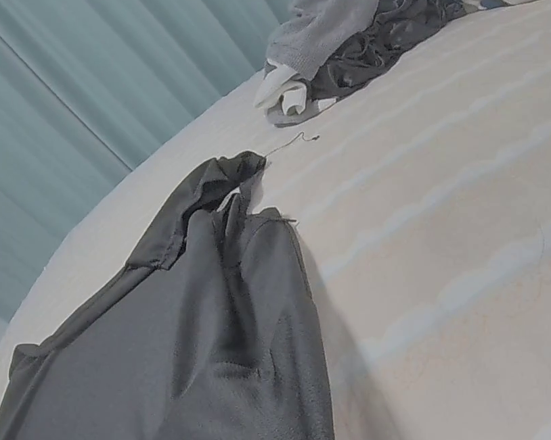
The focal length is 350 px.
the spot at pixel <288, 372>/the spot at pixel <49, 235> closer to camera:
The spot at pixel <288, 372>.
the spot at pixel <357, 82>/the spot at pixel <183, 159> closer to camera:
The spot at pixel <357, 82>.
the spot at pixel <457, 320>/the spot at pixel <40, 427> closer to camera:
The spot at pixel <457, 320>.
lens-to-spot at pixel <325, 435> distance:
11 cm.
3D dist the spot at pixel <457, 320> to the spot at pixel <357, 82>:
39 cm.
range the spot at pixel <49, 235> to the spot at pixel <325, 435>:
233 cm.
